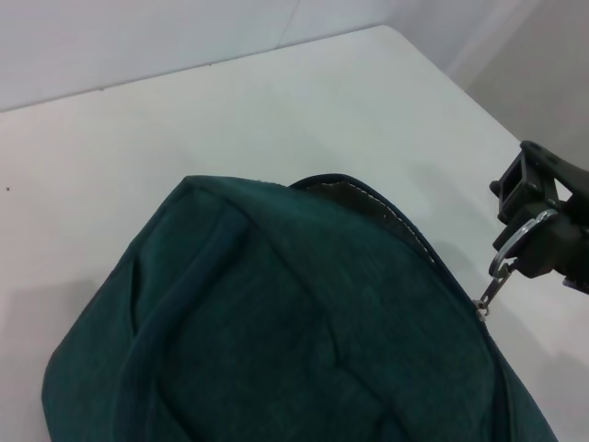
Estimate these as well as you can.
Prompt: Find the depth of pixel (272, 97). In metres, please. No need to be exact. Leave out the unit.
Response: 0.59

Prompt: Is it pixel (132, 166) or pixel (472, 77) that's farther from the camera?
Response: pixel (472, 77)

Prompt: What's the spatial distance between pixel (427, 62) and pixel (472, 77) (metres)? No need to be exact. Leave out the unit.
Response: 0.69

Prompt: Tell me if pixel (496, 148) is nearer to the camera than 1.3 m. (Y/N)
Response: Y

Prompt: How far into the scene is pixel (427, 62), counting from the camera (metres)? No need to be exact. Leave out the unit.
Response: 0.80

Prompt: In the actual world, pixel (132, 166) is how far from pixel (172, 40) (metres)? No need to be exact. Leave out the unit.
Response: 0.13

